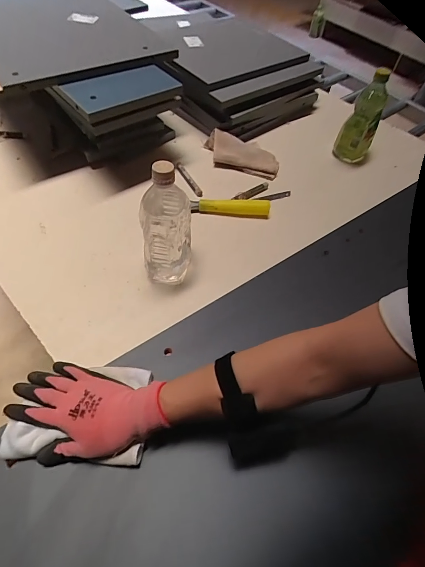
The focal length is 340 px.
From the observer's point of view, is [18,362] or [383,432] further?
[18,362]

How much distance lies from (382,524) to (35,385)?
0.439 meters

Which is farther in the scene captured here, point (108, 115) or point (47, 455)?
point (108, 115)

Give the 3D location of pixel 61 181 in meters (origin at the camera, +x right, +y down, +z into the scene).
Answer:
(-0.311, -0.211, 0.699)

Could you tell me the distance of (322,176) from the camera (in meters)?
0.809

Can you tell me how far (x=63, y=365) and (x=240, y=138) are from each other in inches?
26.06

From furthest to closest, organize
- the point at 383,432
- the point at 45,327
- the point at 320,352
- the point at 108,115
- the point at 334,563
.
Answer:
the point at 108,115 → the point at 45,327 → the point at 383,432 → the point at 334,563 → the point at 320,352

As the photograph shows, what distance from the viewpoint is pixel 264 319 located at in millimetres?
535

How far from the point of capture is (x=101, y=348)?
0.513 metres

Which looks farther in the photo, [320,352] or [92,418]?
[92,418]

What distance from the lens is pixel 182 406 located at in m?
0.361

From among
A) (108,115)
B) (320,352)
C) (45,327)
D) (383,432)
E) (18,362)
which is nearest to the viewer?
(320,352)

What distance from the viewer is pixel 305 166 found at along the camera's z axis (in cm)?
83.9

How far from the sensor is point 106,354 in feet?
1.672

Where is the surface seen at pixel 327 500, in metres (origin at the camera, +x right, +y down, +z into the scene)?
(0.135, 0.255, 0.396)

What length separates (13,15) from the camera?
805 mm

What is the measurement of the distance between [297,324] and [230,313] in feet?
0.359

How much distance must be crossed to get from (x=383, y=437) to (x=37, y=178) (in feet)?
2.551

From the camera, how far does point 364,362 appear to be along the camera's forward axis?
31.1 cm

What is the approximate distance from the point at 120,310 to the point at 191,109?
0.565 metres

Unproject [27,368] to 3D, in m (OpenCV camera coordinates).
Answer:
(-0.653, 0.302, 1.195)

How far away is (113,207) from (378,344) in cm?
56.2

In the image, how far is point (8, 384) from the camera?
1.153 meters
